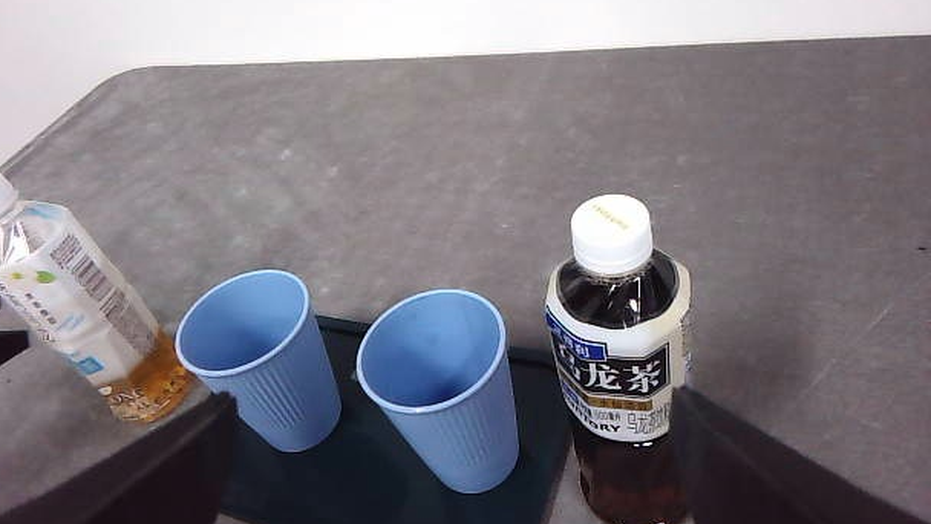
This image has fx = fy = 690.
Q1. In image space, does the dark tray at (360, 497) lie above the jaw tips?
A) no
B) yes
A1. A

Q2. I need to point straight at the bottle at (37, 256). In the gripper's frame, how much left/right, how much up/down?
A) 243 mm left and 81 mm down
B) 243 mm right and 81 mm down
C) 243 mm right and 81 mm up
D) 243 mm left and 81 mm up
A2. A

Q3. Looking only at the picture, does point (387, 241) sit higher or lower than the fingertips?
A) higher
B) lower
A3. A

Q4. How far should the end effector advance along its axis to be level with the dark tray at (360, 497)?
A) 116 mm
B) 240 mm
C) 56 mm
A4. B

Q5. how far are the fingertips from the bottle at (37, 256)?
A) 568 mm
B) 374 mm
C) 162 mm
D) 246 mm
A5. B

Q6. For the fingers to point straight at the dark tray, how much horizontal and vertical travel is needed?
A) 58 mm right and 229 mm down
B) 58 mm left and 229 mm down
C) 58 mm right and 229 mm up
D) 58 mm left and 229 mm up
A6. B

